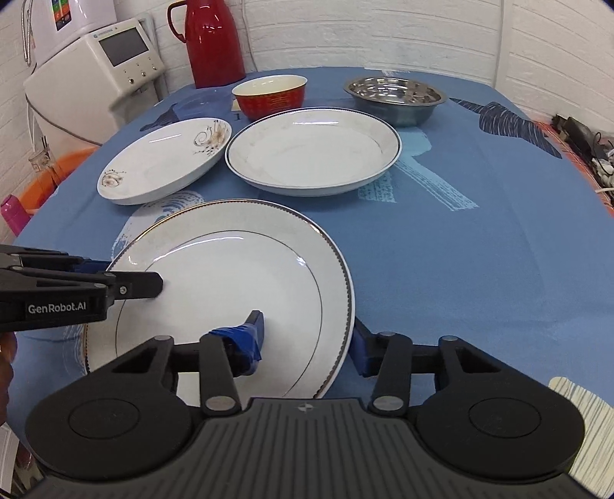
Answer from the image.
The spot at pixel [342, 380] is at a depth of 136 millimetres.
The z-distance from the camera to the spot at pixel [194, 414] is 53 millimetres.
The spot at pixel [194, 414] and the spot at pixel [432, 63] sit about 833 millimetres from each other.
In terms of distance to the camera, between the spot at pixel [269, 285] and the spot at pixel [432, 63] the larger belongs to the spot at pixel [432, 63].
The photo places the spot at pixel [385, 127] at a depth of 291 millimetres.
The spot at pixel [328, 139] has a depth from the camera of 316 millimetres.
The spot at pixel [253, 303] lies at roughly 164 millimetres from the camera.
